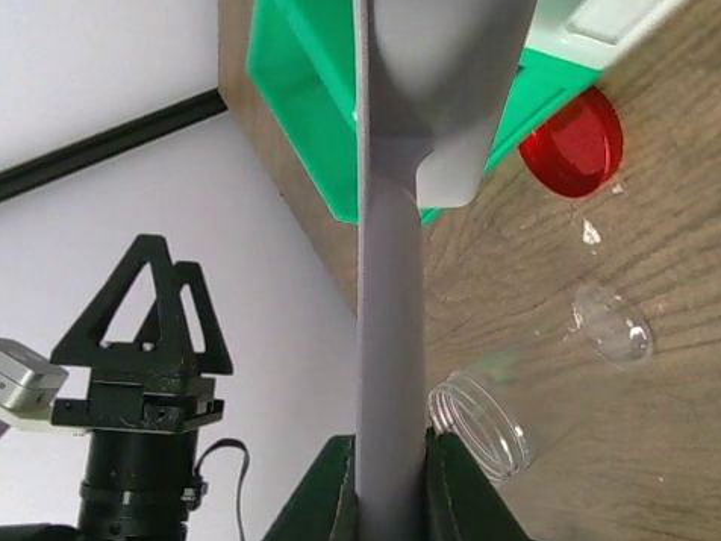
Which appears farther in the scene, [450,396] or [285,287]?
[285,287]

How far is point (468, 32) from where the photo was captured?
81 mm

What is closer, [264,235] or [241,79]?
[241,79]

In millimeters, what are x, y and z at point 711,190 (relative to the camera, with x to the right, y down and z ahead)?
(157, -36, 256)

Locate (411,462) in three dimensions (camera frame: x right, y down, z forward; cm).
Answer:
(0.6, 2.4, 7.5)

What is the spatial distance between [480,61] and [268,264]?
80.1 centimetres

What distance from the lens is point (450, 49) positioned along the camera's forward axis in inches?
3.26

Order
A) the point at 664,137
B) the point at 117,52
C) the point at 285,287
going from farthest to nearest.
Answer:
the point at 285,287 > the point at 117,52 > the point at 664,137

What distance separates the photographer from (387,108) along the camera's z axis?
3.61 inches

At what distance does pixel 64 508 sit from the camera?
2.403 feet

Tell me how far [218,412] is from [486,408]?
0.161m

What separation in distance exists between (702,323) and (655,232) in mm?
54

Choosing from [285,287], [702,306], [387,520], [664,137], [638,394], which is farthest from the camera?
[285,287]

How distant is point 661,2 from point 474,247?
0.883 ft

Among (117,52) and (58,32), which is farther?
(117,52)

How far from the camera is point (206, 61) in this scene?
0.837 meters

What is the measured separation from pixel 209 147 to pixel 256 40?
1.696 feet

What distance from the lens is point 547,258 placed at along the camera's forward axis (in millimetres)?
383

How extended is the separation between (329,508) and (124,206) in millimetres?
862

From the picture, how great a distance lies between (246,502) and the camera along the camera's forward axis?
30.46 inches

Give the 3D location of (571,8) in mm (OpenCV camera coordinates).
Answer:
(82, -101, 222)

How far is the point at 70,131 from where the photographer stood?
2.668 ft

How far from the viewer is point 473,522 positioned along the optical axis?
0.064 metres
